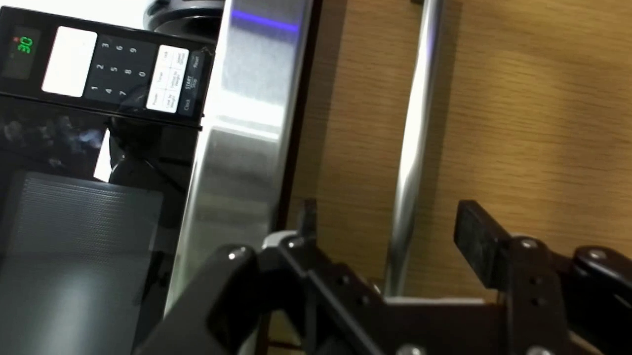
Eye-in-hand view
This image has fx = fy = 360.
Next, the distance between the spot at x=82, y=262 and the spot at x=490, y=63. Use millimetres.
=> approximately 369 millimetres
Depth estimate for the bar located at x=415, y=127, please. Use millimetres.
=> approximately 165 millimetres
The spot at x=153, y=64 is how far from the bar located at x=415, y=127 (millimetres)?
=> approximately 295 millimetres
What's the z-distance of the spot at x=348, y=192 from the camera (millimetres)?
=> approximately 172 millimetres
Where along the depth axis is the spot at x=153, y=64, counting from the camera (millimetres)?
=> approximately 355 millimetres
Can you tell if the spot at x=16, y=121 is more than 800 millimetres away from the camera?
=> no
what is distance of the spot at x=138, y=312 to the camera
Use millimetres.
=> approximately 331 millimetres
